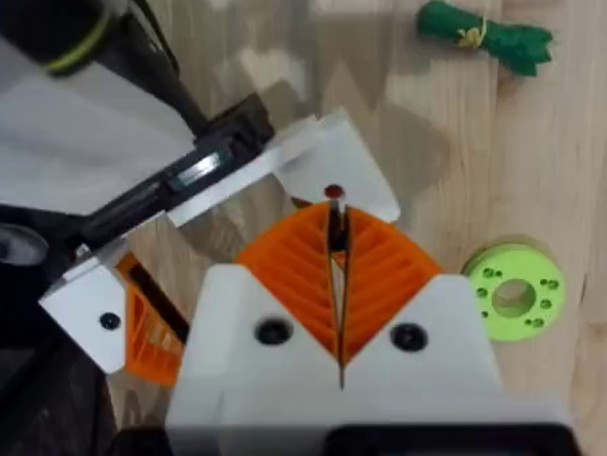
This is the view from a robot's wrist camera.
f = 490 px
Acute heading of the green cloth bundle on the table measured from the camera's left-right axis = 12°
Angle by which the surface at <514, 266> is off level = 3°
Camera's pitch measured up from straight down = 22°
